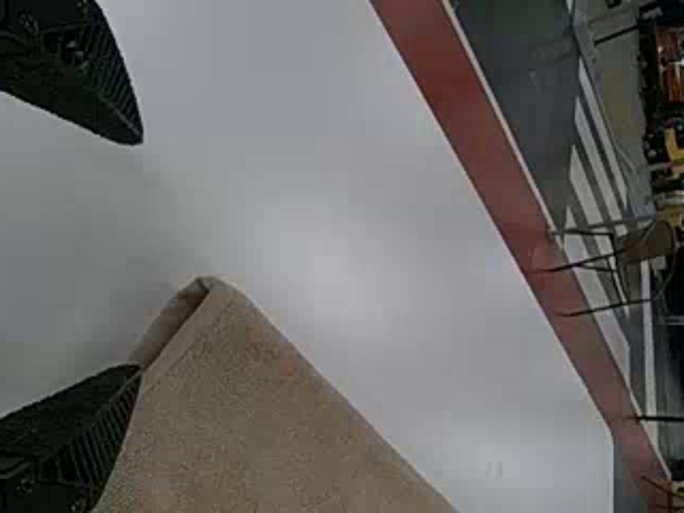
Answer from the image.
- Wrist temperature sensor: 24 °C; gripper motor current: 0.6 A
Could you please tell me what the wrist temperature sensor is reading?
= The wrist temperature sensor is reading 24 °C.
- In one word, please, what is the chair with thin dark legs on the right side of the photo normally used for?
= Sitting
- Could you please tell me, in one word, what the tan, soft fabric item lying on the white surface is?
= Towel
- How much distance lies between the towel at (266,417) and the point at (392,261), point to point in millimeters?
= 210
- How far does the point at (676,199) lie from the point of view of this shot in millimeters?
= 7555
- hey which is further back, the point at (392,261) or the towel at (266,417)
= point at (392,261)
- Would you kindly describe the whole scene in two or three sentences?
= A tan towel lies on a smooth white tabletop, with two black ridged gripper fingers reaching in from the left. Beyond the table's reddish edge are a grey floor, a chair with thin dark legs and some blurry clutter. The background appears turned sideways because of the camera's angle.
